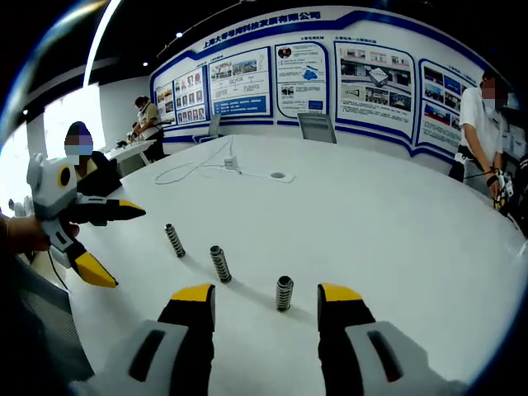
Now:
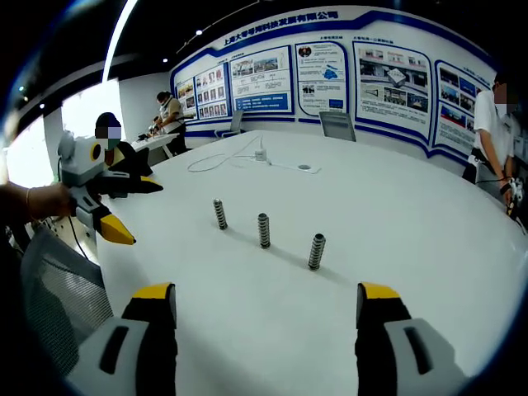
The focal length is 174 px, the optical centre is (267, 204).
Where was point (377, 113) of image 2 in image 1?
[358, 113]
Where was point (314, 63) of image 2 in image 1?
[294, 64]
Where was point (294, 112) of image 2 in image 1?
[272, 115]
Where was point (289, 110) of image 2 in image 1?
[267, 112]
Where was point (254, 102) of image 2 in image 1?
[232, 106]
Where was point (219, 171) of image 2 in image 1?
[186, 183]
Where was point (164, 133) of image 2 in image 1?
[142, 139]
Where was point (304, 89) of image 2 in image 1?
[283, 91]
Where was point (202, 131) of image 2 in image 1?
[180, 136]
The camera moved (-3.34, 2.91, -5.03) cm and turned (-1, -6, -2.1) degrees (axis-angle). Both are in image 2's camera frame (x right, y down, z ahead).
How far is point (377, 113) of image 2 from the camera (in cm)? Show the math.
In image 1: (358, 113)
Lens distortion: too large to triangulate
Estimated depth ≈ 151.7 cm
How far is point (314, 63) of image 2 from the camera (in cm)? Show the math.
In image 1: (294, 64)
Lens distortion: too large to triangulate
Estimated depth ≈ 159.0 cm
